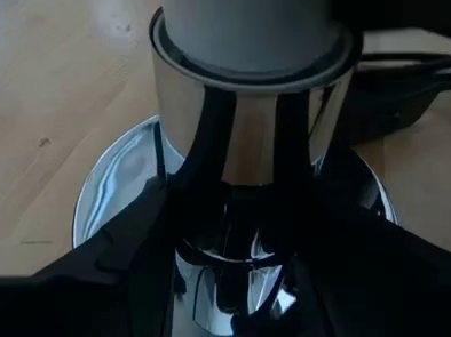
> The gripper needs to line up with the shiny chrome socket at (235, 144); what side-to-side move does that take? Answer in a sentence.
For the fingers to line up with the shiny chrome socket at (235, 144), the hand should shift 0.4 centimeters left.
> Using the camera on the wrist, should the hand be nudged up or down to point right at the shiny chrome socket at (235, 144)? Answer in a sentence.
In my own camera frame, to point at the shiny chrome socket at (235, 144) I have to go up.
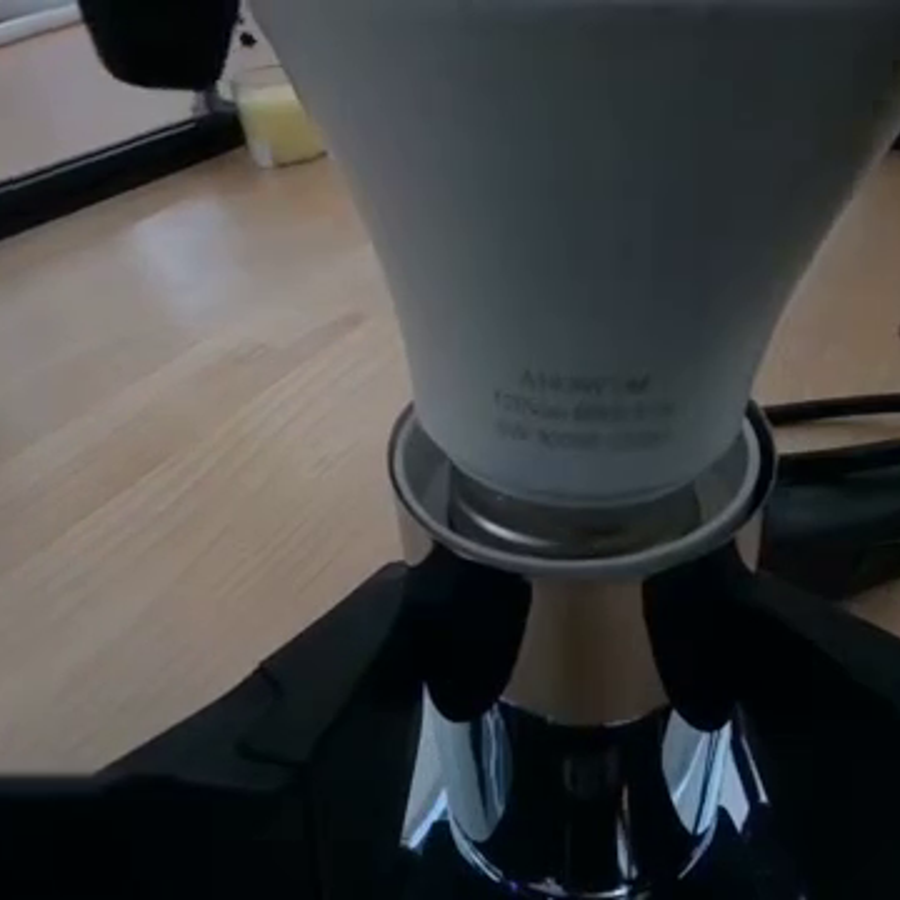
> The gripper needs to line up with the white lightbulb at (566, 226); what side-to-side move does that take? Answer in a sentence.
For the fingers to line up with the white lightbulb at (566, 226), the hand should shift 0.6 centimeters left.
> Using the camera on the wrist, should the hand be nudged up or down to point right at the white lightbulb at (566, 226)? Answer in a sentence.
In my own camera frame, to point at the white lightbulb at (566, 226) I have to go up.
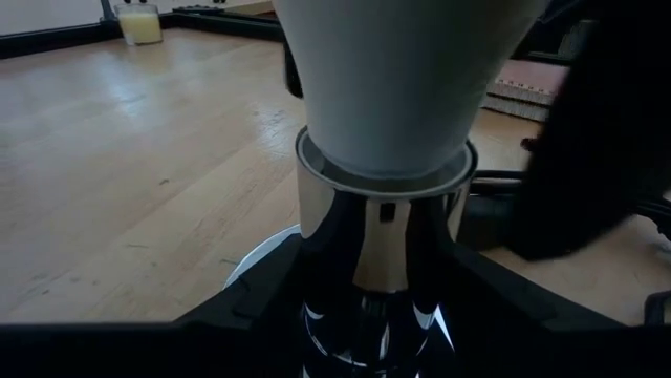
> Using the camera on the wrist, should the hand be nudged up or down to point right at the lightbulb at (393, 78)? Answer in a sentence.
In my own camera frame, to point at the lightbulb at (393, 78) I have to go up.
